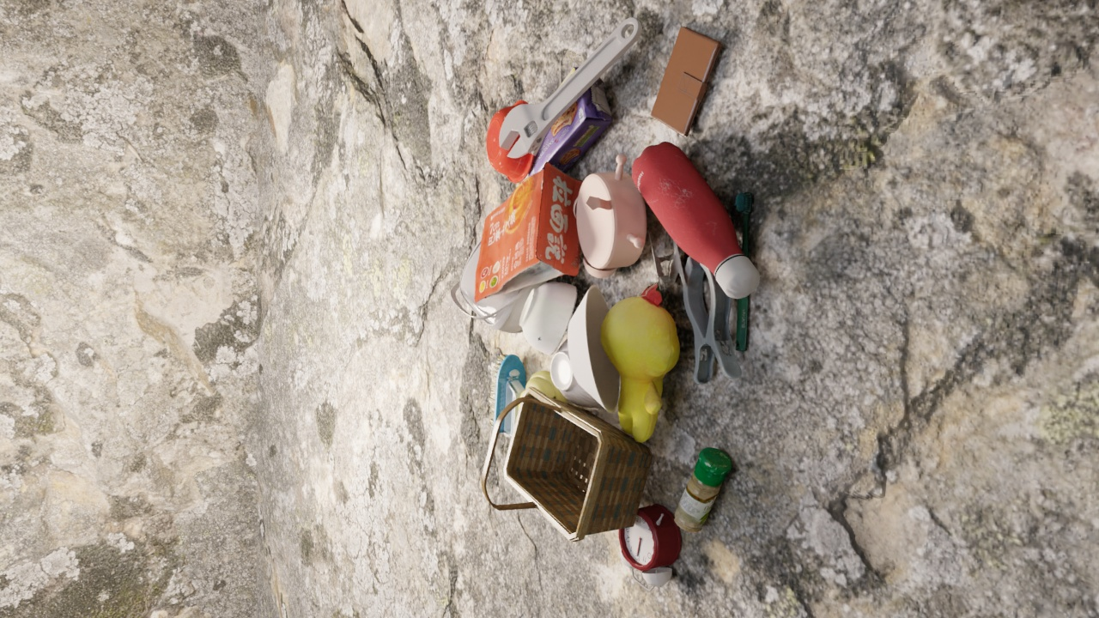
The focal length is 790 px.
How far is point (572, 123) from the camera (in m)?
1.163
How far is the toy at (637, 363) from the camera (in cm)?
104.2
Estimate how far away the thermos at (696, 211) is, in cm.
94.5
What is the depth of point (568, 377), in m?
1.145
